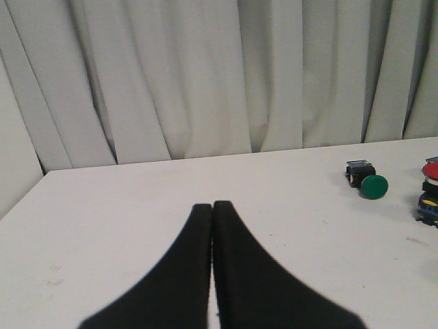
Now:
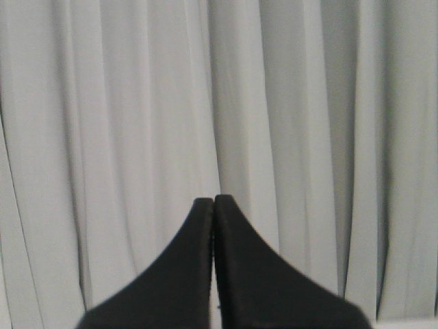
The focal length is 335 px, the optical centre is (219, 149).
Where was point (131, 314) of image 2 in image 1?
on the gripper
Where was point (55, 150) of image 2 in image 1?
out of view
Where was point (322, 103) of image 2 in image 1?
out of view
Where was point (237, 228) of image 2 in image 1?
on the gripper
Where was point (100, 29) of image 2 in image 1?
out of view
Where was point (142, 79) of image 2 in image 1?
out of view
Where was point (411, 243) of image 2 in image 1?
out of view
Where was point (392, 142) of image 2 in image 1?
out of view
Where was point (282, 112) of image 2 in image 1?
out of view
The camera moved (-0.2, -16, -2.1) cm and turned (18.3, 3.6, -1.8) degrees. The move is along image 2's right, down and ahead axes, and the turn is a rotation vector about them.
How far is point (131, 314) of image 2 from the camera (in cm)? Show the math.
Match in image 1: it moves with the camera, so can't triangulate
Depth ≈ 6.0 cm
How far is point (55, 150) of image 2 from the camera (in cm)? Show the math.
Match in image 1: out of view, so can't triangulate
Depth ≈ 60.3 cm
